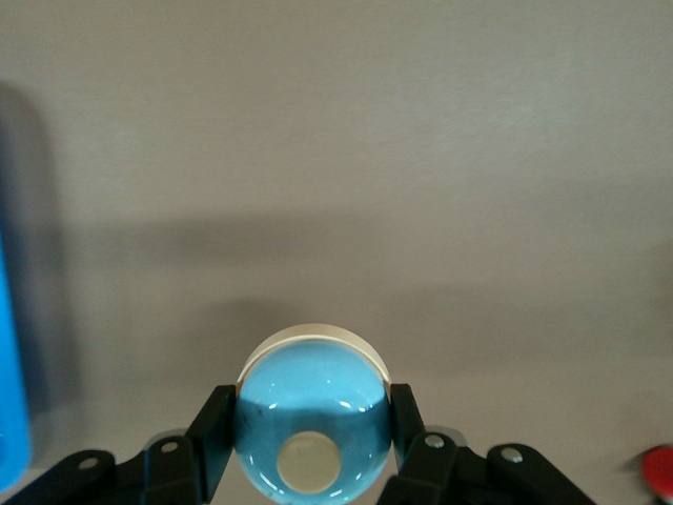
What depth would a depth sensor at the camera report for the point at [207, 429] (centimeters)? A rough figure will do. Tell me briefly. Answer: It's 12 cm away.
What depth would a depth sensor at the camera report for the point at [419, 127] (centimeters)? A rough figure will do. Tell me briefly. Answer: It's 25 cm away.
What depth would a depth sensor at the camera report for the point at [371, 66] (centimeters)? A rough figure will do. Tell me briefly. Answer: It's 24 cm away.
